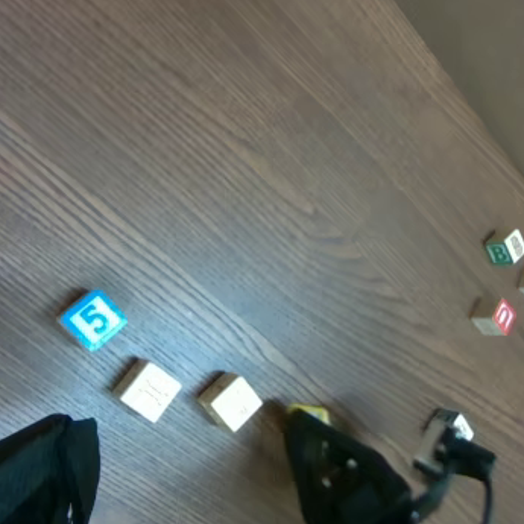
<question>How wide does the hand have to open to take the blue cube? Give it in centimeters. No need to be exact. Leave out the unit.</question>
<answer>3</answer>
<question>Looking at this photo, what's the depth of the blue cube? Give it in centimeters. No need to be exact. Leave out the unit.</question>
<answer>31</answer>
